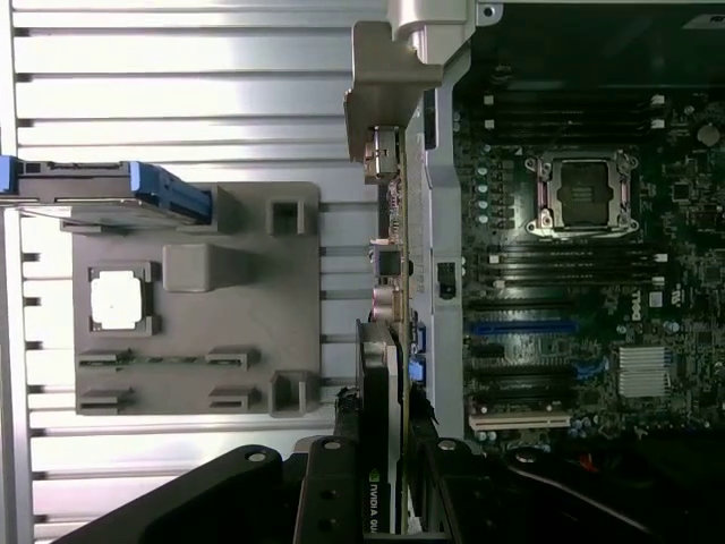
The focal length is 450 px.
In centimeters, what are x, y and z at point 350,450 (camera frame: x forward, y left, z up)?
(10.4, 0.3, -4.0)

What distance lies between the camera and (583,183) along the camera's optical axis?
39.1 centimetres

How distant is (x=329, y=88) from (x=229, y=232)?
15.8 cm

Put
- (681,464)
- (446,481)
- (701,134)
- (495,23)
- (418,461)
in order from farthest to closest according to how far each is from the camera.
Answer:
(701,134)
(681,464)
(495,23)
(418,461)
(446,481)

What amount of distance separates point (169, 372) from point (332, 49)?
326mm

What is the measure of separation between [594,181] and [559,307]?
11.5 cm

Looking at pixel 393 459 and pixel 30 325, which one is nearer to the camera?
pixel 393 459

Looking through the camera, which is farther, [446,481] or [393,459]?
[393,459]

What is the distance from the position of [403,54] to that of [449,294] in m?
0.142

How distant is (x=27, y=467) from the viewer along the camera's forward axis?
0.405 metres

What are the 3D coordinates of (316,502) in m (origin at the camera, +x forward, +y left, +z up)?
(0.081, 0.008, -0.041)

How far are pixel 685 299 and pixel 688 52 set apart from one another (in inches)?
8.17

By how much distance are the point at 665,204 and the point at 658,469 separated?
0.225 metres

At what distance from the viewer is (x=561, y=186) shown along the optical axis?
0.390 metres

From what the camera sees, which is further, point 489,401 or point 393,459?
point 489,401

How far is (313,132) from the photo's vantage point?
0.405 meters

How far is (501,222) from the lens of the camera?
1.279 feet

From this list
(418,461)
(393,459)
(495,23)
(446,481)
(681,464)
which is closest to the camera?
(446,481)

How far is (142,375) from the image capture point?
396 mm

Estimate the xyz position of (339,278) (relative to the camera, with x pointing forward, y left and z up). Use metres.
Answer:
(0.409, 0.020, -0.001)

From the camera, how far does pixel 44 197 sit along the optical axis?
247 mm

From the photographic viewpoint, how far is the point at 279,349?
403mm

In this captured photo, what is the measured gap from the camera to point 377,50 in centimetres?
12.4
